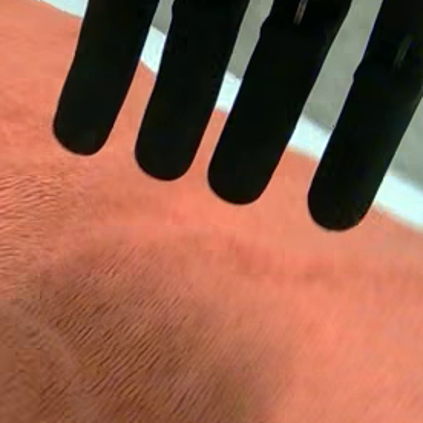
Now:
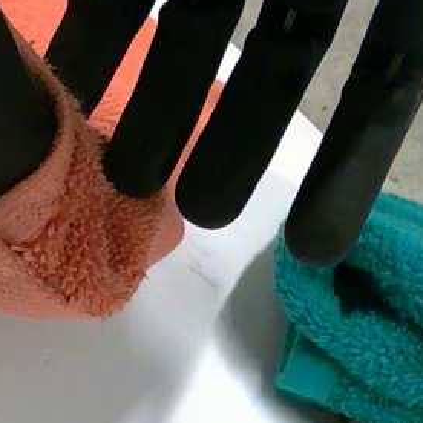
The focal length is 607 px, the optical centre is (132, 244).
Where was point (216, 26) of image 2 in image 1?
moved
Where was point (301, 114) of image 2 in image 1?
out of view
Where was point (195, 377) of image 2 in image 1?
out of view
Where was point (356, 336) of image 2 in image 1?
out of view
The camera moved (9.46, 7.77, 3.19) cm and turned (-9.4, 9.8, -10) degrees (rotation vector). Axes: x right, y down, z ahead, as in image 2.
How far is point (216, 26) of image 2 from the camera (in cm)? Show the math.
Same point in image 1: it moved, so can't triangulate
Depth ≈ 13.0 cm
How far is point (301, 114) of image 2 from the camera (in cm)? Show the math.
Same point in image 1: out of view, so can't triangulate
Depth ≈ 59.4 cm
